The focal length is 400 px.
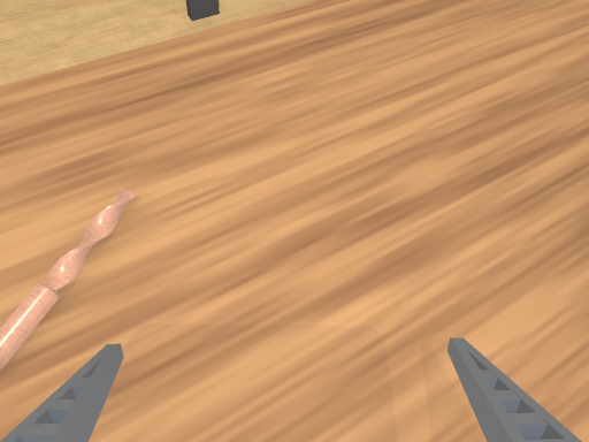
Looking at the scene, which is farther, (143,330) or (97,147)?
(97,147)

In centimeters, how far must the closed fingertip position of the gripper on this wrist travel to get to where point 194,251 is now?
4.4

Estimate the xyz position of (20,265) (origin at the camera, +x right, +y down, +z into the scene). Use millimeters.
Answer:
(-80, 13, 116)

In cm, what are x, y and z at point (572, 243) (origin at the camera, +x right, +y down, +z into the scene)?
(9.8, 0.8, 14.1)

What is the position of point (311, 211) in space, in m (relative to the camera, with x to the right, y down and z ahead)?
(0.006, -0.003, 0.135)

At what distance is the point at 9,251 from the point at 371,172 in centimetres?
11.8

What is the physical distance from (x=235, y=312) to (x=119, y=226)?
0.151 ft

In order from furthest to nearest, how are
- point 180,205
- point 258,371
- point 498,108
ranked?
point 498,108, point 180,205, point 258,371

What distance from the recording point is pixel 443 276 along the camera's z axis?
5.09 inches

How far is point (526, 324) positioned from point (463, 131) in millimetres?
76

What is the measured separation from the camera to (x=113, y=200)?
0.129m

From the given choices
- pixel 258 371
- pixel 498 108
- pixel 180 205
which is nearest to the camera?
pixel 258 371

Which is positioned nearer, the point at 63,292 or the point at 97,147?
the point at 63,292

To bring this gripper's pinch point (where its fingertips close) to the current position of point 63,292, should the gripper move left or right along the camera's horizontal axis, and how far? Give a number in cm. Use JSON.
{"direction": "left", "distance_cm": 6.4}

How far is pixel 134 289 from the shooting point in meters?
0.117

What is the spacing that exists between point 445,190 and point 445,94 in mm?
48

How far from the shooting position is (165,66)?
15.8 cm

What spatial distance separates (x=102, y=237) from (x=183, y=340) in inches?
1.53

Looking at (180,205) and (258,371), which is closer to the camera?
(258,371)

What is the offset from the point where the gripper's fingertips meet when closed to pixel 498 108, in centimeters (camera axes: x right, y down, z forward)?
(8.8, -7.8, 6.9)

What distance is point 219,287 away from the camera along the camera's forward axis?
12.0 cm

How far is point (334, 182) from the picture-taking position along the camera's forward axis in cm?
14.2

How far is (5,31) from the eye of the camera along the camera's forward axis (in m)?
1.347

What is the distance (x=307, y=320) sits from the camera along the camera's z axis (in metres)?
0.118

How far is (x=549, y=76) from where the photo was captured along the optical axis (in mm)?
181

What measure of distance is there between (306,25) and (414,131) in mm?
70
